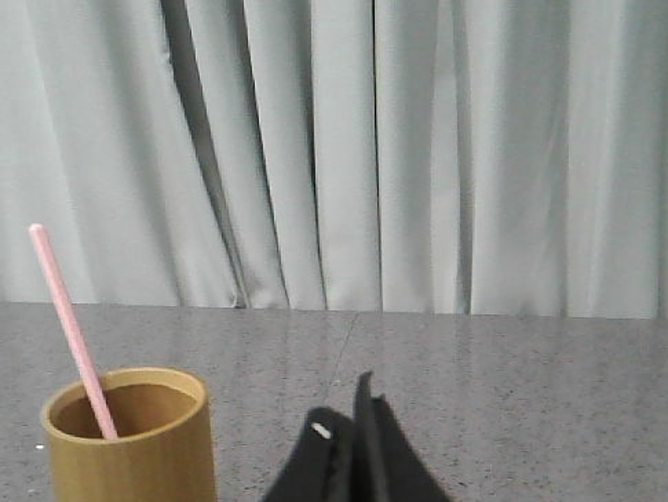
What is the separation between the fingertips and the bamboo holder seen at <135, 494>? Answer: Something like 238 mm.
